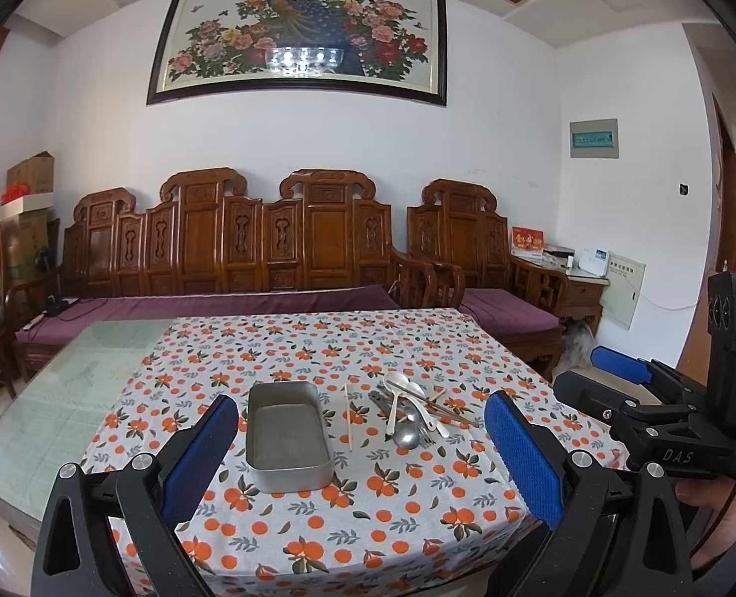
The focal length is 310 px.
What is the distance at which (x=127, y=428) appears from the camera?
0.400 m

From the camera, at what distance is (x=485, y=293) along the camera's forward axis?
1684 mm

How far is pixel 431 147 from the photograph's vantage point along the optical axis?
5.526 ft

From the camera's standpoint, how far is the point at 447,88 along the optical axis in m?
1.575

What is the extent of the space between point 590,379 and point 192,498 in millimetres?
189

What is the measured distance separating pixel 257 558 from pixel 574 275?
6.468 feet

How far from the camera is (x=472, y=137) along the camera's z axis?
67.27 inches

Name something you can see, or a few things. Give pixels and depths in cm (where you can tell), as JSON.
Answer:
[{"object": "orange-patterned tablecloth", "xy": [312, 529], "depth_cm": 30.5}, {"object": "empty metal tray", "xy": [287, 432], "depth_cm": 47.7}, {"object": "glass-topped table", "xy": [64, 394]}, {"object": "carved wooden sofa", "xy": [263, 250], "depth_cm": 154.6}]

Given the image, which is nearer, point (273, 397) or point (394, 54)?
point (273, 397)

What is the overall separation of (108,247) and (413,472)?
6.355 feet

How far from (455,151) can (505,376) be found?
1.538 metres

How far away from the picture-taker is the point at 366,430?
502 mm

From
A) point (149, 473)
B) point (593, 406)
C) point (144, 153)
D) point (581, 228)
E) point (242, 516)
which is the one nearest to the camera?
point (149, 473)

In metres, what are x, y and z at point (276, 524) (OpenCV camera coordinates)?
(-0.117, 0.290, 0.303)

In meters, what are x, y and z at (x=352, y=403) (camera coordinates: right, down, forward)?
(-0.029, 0.205, 0.576)

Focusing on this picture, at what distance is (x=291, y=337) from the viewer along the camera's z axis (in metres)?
0.829

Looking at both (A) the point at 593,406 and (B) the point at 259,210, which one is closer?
(A) the point at 593,406

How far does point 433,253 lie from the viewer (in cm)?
176.8
